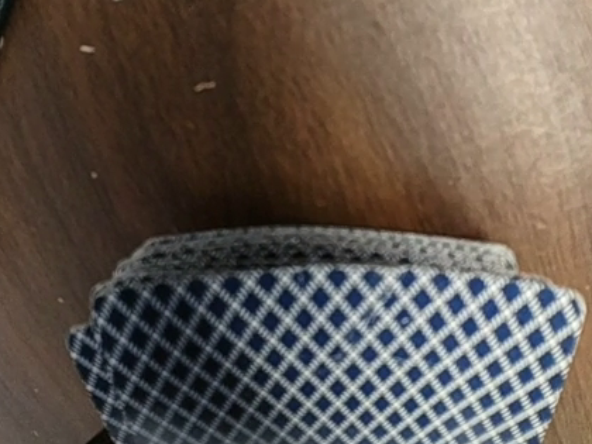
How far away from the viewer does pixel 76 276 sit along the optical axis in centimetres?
8.8

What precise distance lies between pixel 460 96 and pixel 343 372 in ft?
0.142

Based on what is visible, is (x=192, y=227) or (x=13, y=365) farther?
(x=13, y=365)

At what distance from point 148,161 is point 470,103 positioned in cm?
5.3

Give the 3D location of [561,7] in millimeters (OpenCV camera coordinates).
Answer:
(40, -32, 59)

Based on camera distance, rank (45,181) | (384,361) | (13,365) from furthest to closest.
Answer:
1. (13,365)
2. (45,181)
3. (384,361)

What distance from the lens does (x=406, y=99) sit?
0.068 m

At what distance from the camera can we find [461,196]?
0.073 metres

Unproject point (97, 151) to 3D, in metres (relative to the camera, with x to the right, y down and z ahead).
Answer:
(-0.034, -0.012, 0.077)

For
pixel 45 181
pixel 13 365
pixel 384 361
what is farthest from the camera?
pixel 13 365

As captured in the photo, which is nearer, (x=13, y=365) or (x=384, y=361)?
(x=384, y=361)

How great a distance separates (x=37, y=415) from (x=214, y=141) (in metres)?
0.094

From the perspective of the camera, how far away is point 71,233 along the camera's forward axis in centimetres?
8.4

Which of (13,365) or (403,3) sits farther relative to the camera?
(13,365)

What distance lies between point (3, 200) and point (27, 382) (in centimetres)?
5.1

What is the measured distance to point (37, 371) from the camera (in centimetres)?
10.2

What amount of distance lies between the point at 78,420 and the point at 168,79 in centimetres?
9.0

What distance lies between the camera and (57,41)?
0.228ft

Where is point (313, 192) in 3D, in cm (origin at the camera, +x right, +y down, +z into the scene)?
(0.3, -0.5, 7.5)

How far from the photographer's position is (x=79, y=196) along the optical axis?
8.1 centimetres

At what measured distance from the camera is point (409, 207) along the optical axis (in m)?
0.075

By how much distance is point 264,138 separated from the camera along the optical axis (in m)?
0.073
